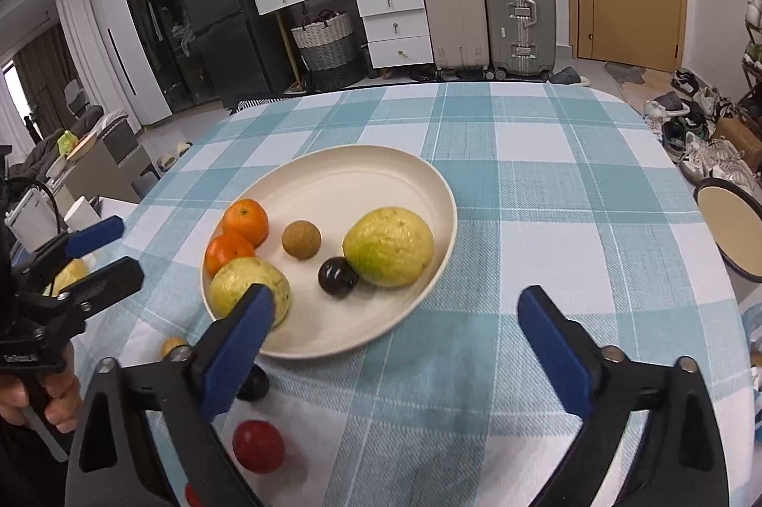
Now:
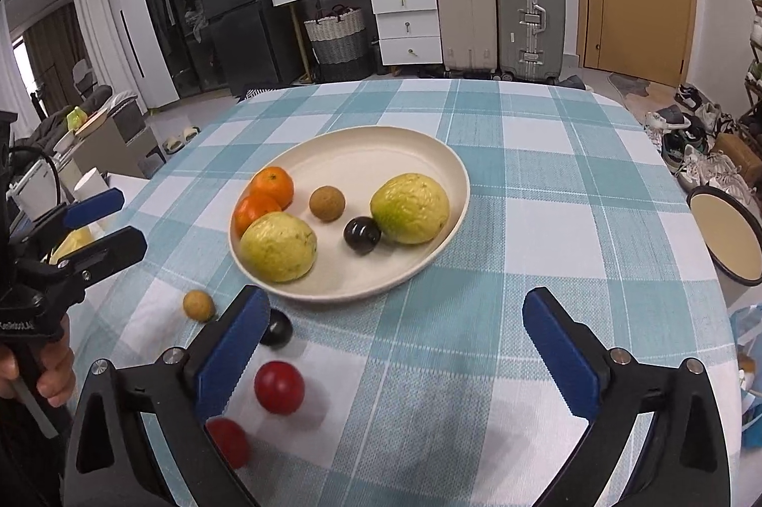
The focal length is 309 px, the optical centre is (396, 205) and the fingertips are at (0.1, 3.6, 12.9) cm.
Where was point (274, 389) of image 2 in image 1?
[252, 448]
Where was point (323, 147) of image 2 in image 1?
[299, 172]
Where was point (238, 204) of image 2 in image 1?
[209, 243]
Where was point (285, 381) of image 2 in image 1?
[264, 440]
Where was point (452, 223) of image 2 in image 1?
[438, 259]
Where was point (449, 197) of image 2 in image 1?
[433, 229]
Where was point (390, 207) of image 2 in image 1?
[363, 250]
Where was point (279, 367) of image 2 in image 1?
[257, 426]
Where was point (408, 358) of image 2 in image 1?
[392, 414]
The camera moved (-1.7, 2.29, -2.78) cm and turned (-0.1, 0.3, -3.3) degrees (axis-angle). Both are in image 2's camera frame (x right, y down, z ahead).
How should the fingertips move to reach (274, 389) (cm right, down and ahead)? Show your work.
Same point in image 1: (252, 448)
Lens distortion: too large to triangulate
Depth ≈ 13.6 cm
Right of the camera ≈ -6.7 cm
Down from the camera ≈ 10.0 cm
Offset = (right, down, depth) - fingertips = (-6.7, 10.0, 13.6) - (0.1, 3.6, 12.9) = (-6.8, 6.4, 0.7) cm
Between the fingers? no
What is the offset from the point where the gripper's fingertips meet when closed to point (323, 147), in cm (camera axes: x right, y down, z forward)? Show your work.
Same point in image 1: (299, 172)
Lens distortion: small
Without the rotation = (299, 172) rotated by (0.1, -0.3, 3.3) degrees = (299, 166)
Parallax in x = 299 - 323 = -24 px
Pixels from centre = 299 - 396 = -97 px
Depth = (focal length × move right - pixels from centre × move ahead) / parallax = (309 × (-1.7) - (-97) × (-2.78)) / (-24) = (-525.3 - 269.66) / (-24) = -794.96 / (-24) = 33.1 cm
Right of the camera ≈ -8.1 cm
Down from the camera ≈ -6.4 cm
Offset = (right, down, depth) - fingertips = (-8.1, -6.4, 33.1) - (0.1, 3.6, 12.9) = (-8.2, -10.0, 20.2) cm
Between the fingers? no
